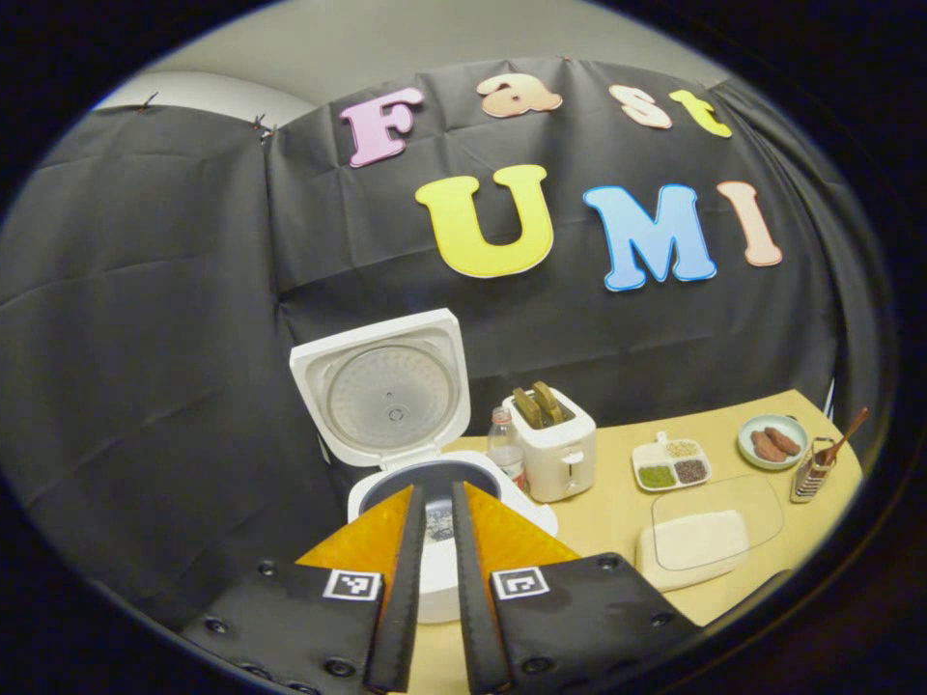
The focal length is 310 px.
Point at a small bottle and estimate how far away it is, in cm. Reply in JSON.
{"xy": [504, 452], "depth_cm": 50.1}
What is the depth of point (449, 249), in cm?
78.2
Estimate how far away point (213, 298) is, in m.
0.686
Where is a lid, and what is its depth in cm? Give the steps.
Position in the image: (379, 375)
Opposite edges: (311, 414), (466, 374)
Size in pixels = sqrt((466 - 311)**2 + (414 - 374)**2) = 160 px
Physical size ~ 25.3 cm
Distance = focal length * physical size / size in pixels = 310 * 25.3 / 160 = 49.0 cm
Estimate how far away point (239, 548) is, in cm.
53.7
